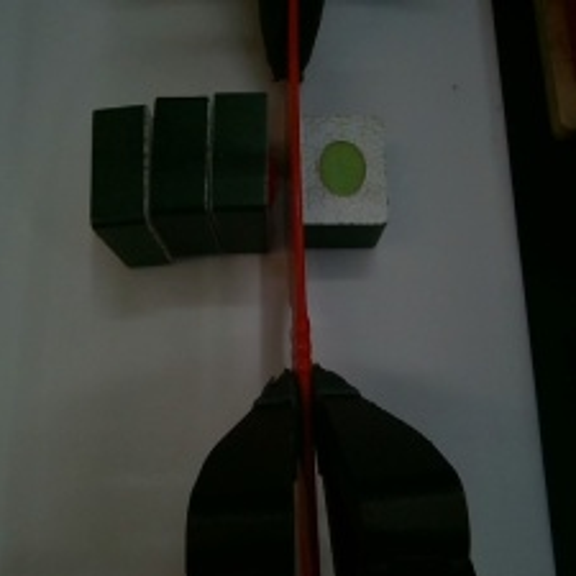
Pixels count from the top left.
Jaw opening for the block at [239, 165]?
1.9 cm.
